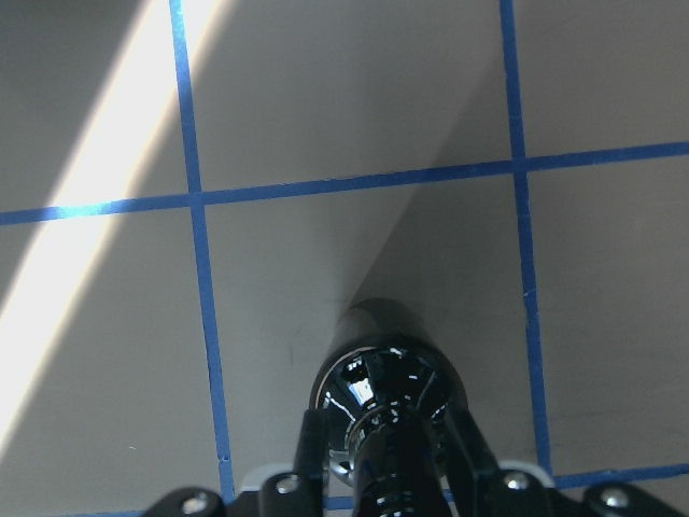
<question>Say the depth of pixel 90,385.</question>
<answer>~0.381 m</answer>
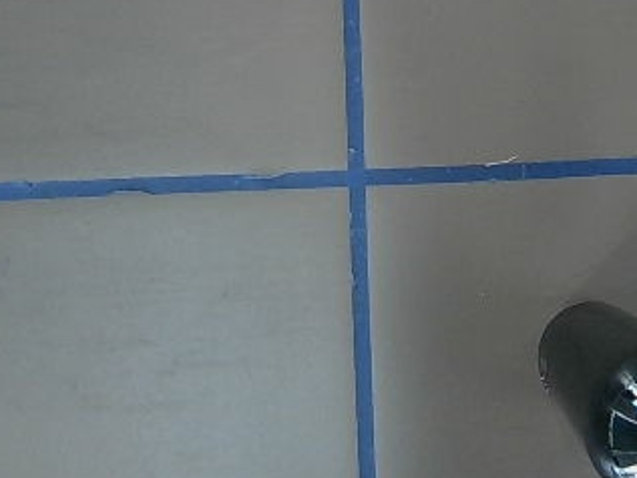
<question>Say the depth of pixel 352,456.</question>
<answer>~0.558 m</answer>
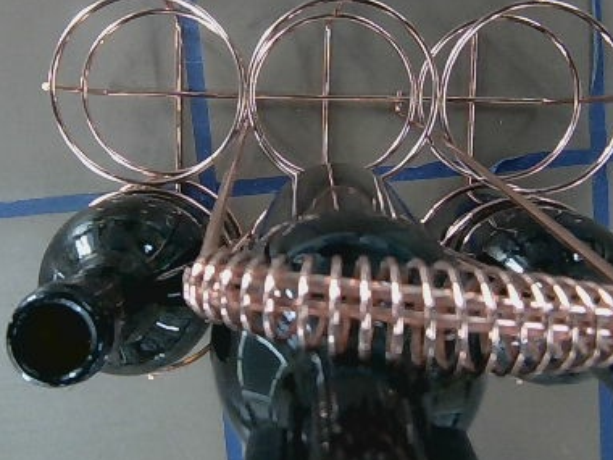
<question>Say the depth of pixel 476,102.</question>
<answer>~0.442 m</answer>
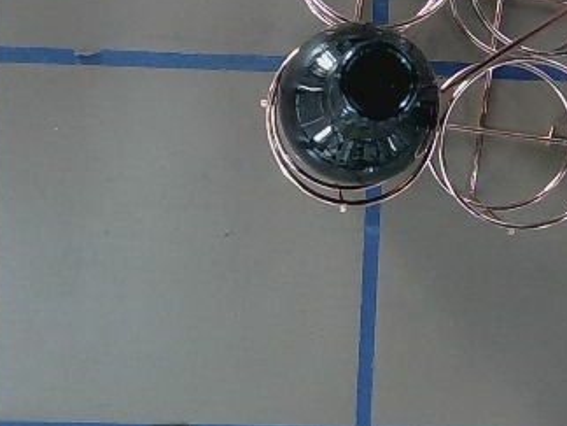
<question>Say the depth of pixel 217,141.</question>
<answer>~0.513 m</answer>
